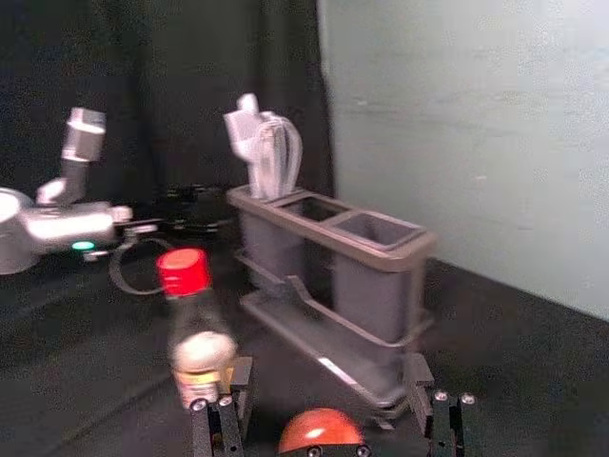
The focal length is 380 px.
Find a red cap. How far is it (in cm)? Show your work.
Location: (185, 275)
Endpoints: (160, 277), (206, 266)
Size in pixels = sqrt((206 - 160)**2 + (277 - 266)**2) = 47 px
Actual size ~ 3.2 cm
Distance from the camera = focal length * actual size / size in pixels = 380 * 3.2 / 47 = 25.9 cm
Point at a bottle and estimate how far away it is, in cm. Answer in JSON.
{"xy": [202, 345], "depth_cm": 26.6}
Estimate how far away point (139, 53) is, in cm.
82.4
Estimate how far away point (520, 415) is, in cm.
32.4
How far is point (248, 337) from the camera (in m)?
0.438
